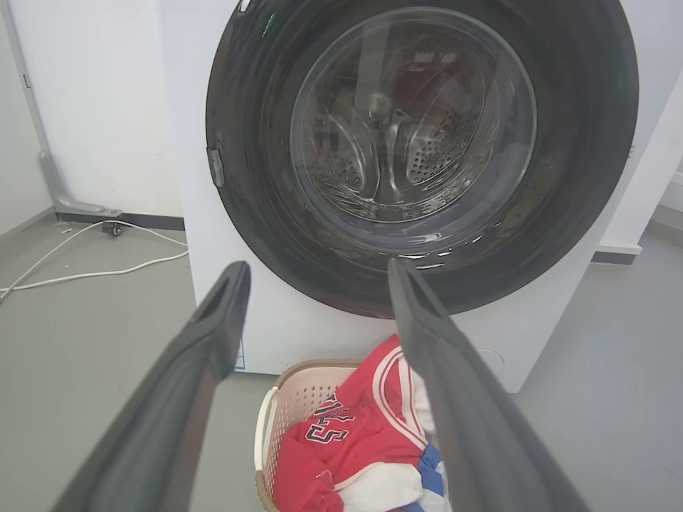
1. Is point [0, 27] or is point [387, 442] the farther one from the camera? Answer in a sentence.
Point [0, 27] is the farther one.
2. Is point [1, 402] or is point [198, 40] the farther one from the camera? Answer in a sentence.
Point [1, 402] is the farther one.
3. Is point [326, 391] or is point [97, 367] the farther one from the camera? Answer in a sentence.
Point [97, 367] is the farther one.
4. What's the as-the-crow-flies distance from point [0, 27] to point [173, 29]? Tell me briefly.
Straight line: 35.8 in.
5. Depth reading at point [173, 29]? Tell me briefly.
Roughly 14.9 in from the viewpoint.
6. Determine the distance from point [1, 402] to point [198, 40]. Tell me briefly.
roughly 29.0 in
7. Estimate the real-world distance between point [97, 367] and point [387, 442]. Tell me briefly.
Somewhere around 23.5 in.
